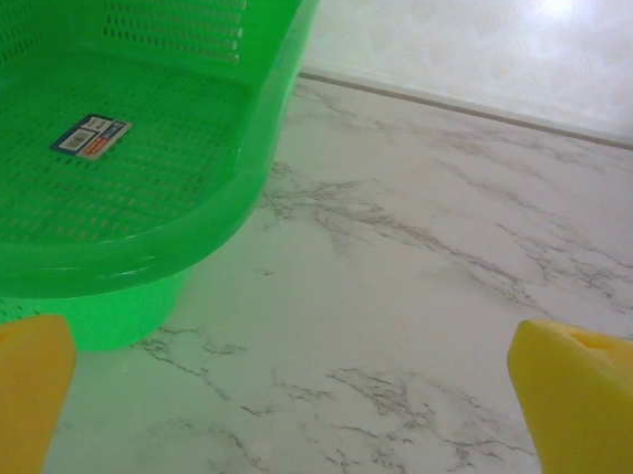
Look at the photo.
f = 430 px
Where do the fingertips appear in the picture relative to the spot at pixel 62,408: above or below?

Above.

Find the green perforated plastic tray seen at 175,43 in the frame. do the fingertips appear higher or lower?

Lower.

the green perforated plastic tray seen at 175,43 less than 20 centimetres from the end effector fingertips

No.

